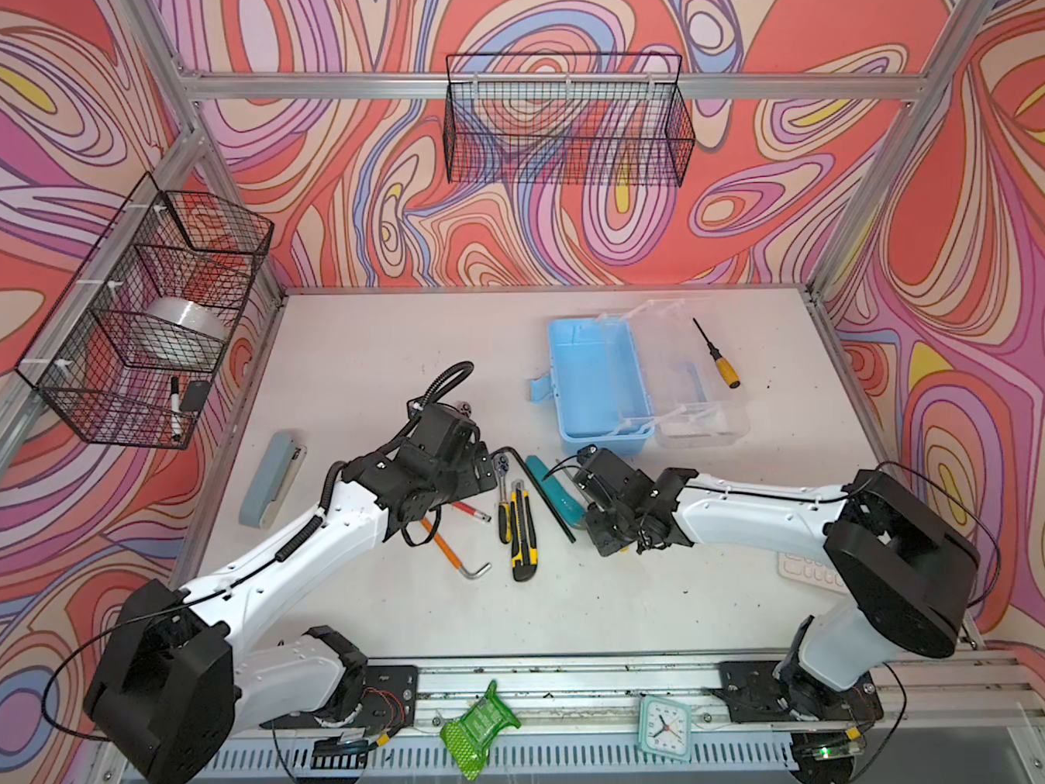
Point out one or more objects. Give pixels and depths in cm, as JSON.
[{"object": "large yellow black utility knife", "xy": [524, 558], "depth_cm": 85.4}, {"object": "small teal alarm clock", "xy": [665, 723], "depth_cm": 71.0}]
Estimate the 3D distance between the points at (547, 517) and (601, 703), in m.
0.261
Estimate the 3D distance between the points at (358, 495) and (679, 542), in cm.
35.8
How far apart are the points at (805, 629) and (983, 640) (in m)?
0.399
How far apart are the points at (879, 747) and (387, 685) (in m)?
0.623
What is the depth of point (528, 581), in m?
0.846
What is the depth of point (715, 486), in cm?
61.1
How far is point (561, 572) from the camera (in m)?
0.853
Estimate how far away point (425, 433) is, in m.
0.647
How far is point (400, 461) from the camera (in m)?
0.648
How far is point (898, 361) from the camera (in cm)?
102.5
